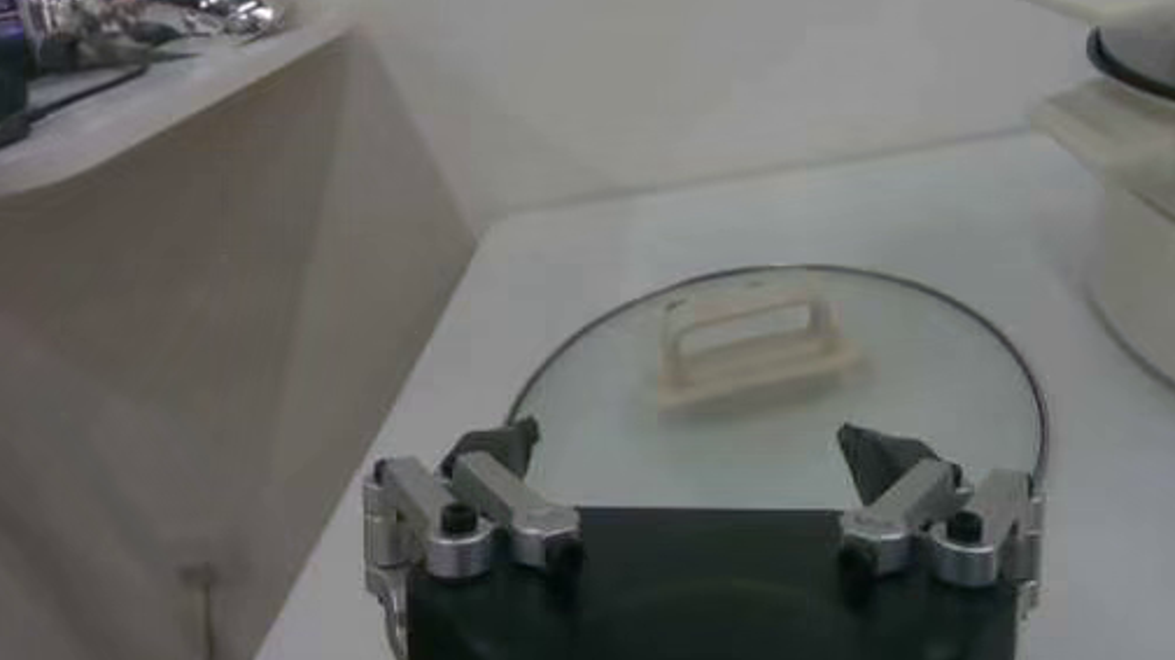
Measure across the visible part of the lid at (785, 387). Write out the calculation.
Real size ≈ 28.3 cm
Opposite edges: (528, 387), (1036, 387)
Size in the image = 1036 - 528 = 508 px
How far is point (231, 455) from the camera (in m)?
0.884
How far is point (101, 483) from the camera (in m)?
0.917
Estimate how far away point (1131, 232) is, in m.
0.367
